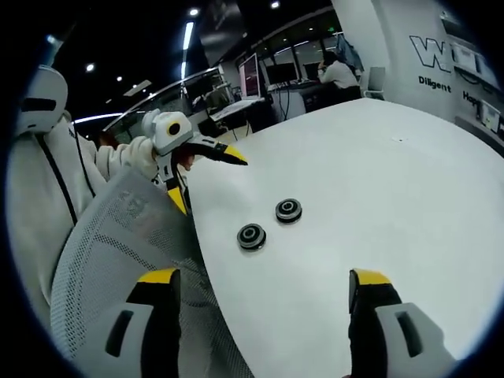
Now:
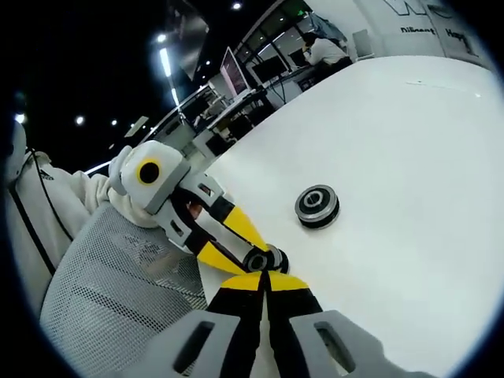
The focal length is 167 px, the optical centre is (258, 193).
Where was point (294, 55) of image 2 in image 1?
[309, 67]
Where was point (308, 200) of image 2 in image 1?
[284, 206]
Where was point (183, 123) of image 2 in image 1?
[181, 97]
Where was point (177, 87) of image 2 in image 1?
[188, 62]
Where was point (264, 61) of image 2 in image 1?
[279, 65]
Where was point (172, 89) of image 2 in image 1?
[183, 62]
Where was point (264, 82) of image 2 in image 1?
[272, 84]
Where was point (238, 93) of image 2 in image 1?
[248, 94]
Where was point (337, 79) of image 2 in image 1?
[337, 112]
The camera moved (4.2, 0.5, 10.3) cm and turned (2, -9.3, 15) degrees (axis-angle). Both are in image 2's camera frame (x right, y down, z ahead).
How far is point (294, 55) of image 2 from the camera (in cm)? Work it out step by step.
Same point in image 1: (309, 67)
Lens distortion: too large to triangulate
Depth by eye ≈ 222.1 cm
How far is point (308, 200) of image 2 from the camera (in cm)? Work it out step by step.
Same point in image 1: (284, 206)
Lens distortion: small
With the camera's turn undone = (284, 206) rotated by (-2, 9.3, -15) degrees = (316, 201)
Disparity in x = 316 − 308 = 8 px, too small to triangulate
Depth by eye ≈ 15.5 cm
